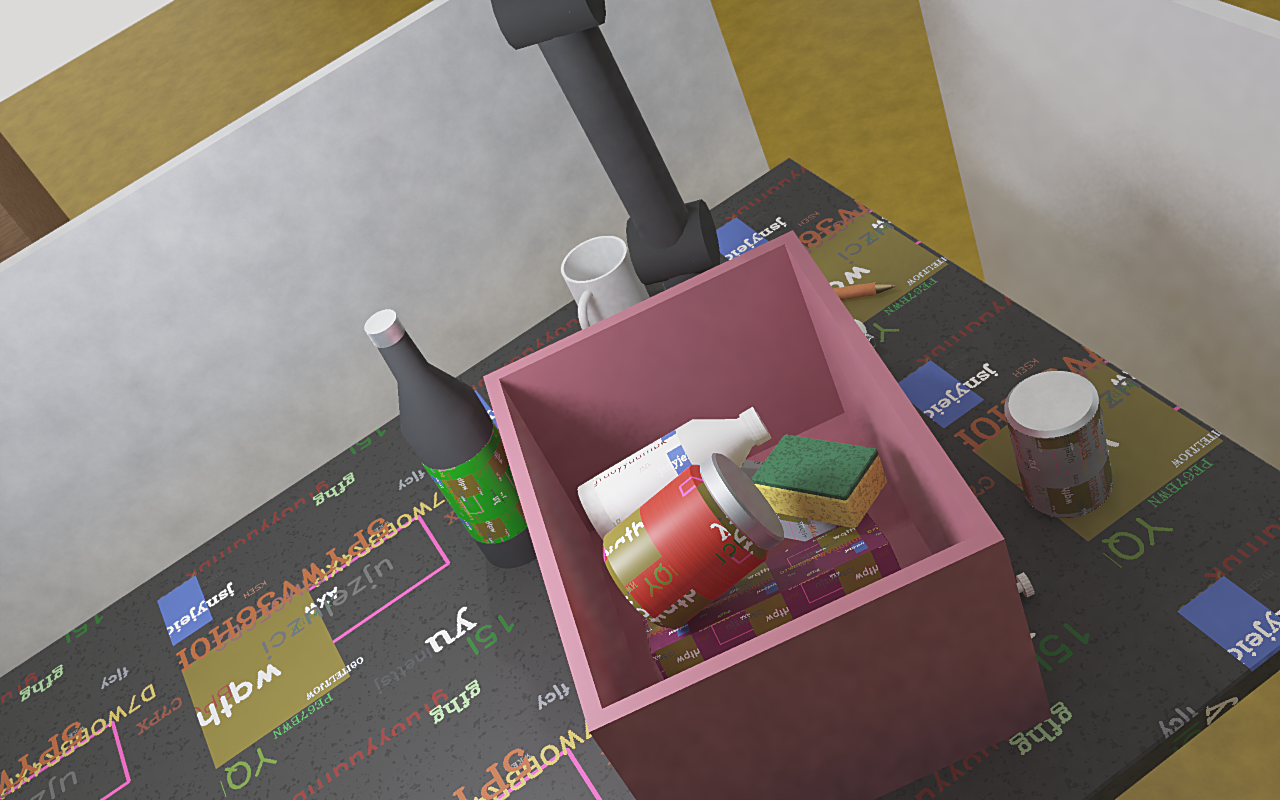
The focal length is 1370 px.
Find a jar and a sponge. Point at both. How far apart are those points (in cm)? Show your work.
Jar: at (691, 541), depth ≈ 96.8 cm
Sponge: at (821, 480), depth ≈ 104.8 cm
Difference across the image ≈ 10.9 cm
Depth difference = 104.8 − 96.8 = 8.0 cm
Total distance = √(difference across the image² + depth difference²) = √(10.9² + 8.0²) = 13.5 cm
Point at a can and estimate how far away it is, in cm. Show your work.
Location: (1059, 443)
Edges: (1043, 372), (1078, 515)
Size in pixels = √((1078 − 1043)² + (515 − 372)²) = 147 px
True size ≈ 12.5 cm
Distance from the camera = focal length × true size / size in pixels = 1370 × 12.5 / 147 = 116.5 cm
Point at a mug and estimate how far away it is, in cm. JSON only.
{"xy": [607, 287], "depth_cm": 148.9}
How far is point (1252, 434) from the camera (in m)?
1.581
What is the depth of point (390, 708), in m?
1.274
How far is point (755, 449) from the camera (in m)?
1.330
